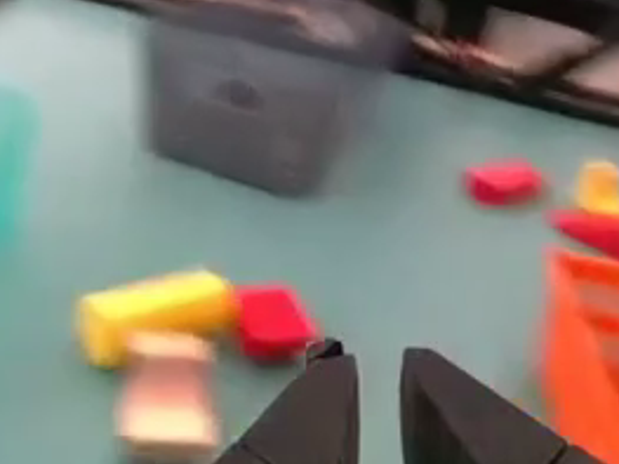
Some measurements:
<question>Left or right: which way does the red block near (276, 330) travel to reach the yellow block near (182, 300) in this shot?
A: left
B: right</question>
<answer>A</answer>
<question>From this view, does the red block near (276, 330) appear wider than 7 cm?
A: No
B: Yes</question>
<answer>A</answer>
